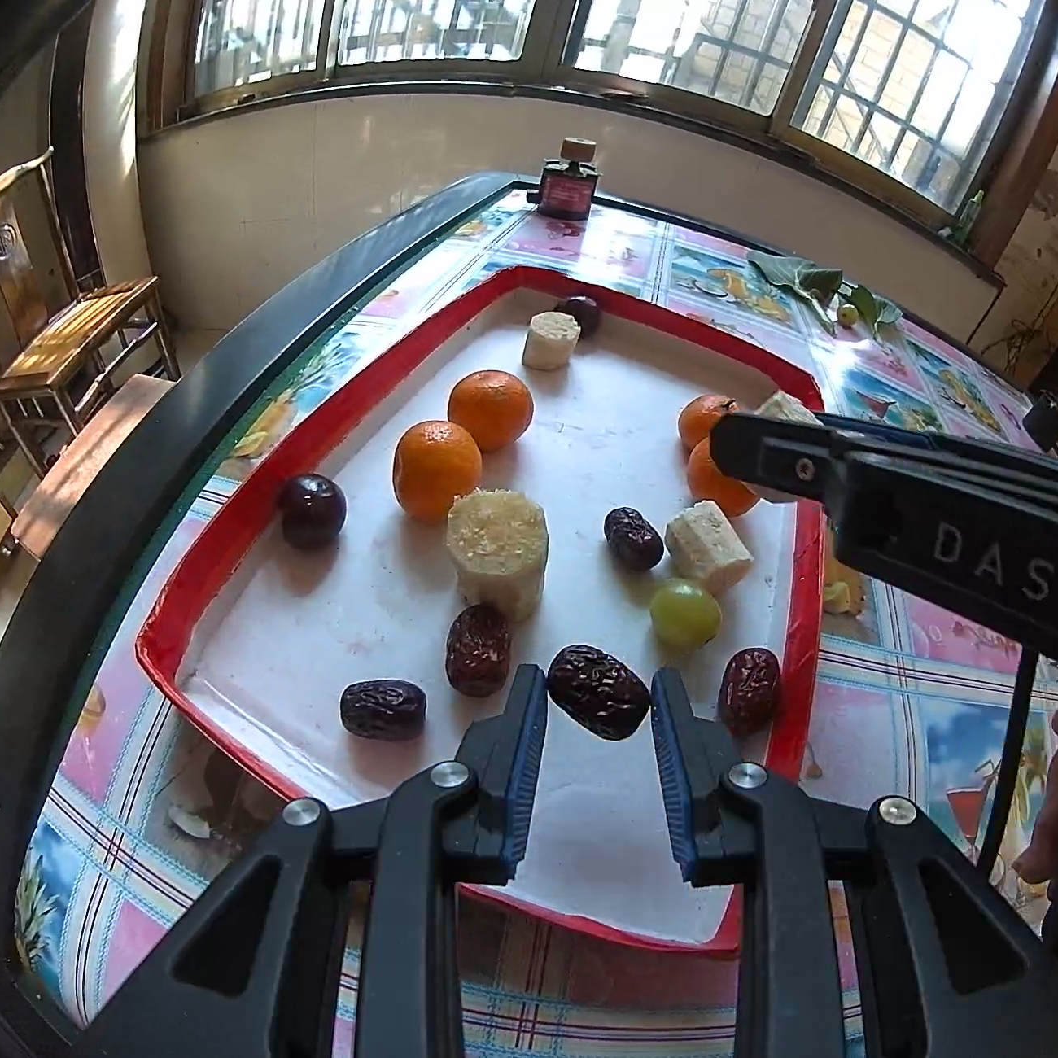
in this photo, which way does the tray seen at (253, 637) have to slide to end up at the wrinkled date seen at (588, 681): right or left?
right
Across the image, toward the tray seen at (253, 637), which way does the grape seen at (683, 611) need to go? Left or right?
left
Quick check: is the grape more than 1 cm wide?
yes
With fingers that open to 4 cm, is the wrinkled date too wide for the gripper to close around it?
no
